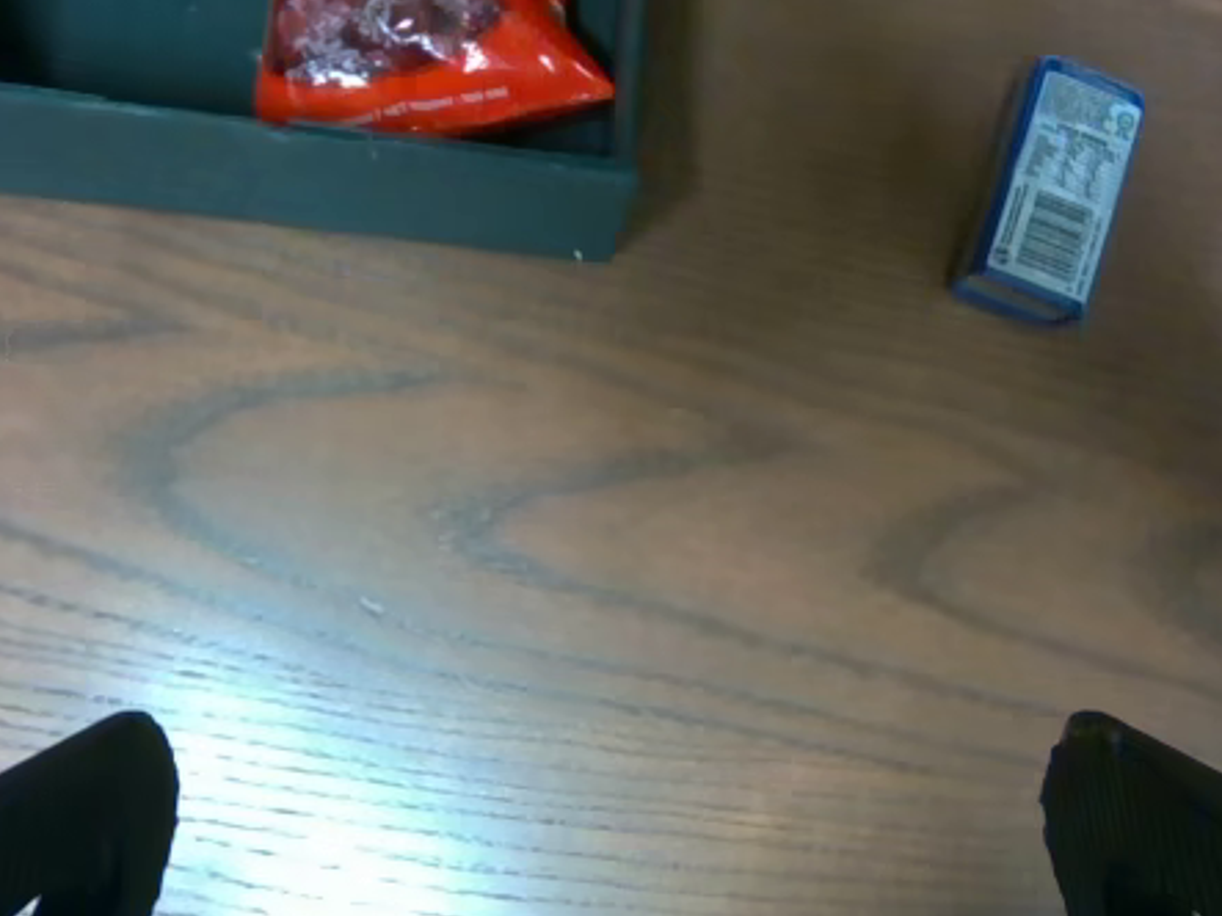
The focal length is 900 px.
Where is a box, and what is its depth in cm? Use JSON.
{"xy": [1030, 266], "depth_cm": 27.6}
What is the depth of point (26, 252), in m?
0.267
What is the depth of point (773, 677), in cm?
28.3
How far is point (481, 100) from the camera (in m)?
0.241
